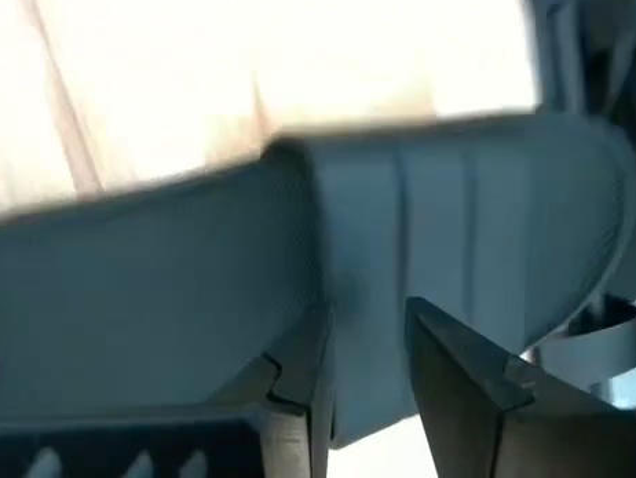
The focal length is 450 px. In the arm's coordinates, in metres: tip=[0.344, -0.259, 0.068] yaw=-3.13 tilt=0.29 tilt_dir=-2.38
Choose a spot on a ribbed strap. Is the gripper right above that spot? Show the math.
Ribbed strap: at (437, 218)
Spot straight below the gripper: (336, 276)
Gap right in the image ≈ 0.037 m
Gap up in the image ≈ 0.018 m
Image right, in the arm's axes = (cos(yaw), sin(yaw)) = (cos(-3.13), sin(-3.13)) = (-1.000, -0.012)
Image up, in the arm's axes = (-sin(yaw), cos(yaw)) = (0.012, -1.000)
Move = gap right × image right + gap up × image up = 0.037 × (-1.000, -0.012) + 0.018 × (0.012, -1.000) = (-0.037, -0.018) m
Target = tip + move = (0.344, -0.259) + (-0.037, -0.018) = (0.307, -0.277) m
Length of the move = √((-0.037)² + (-0.018)²) = 0.041 m
Lined up (within 0.02 m)? 0.041 ≥ 0.02, so no
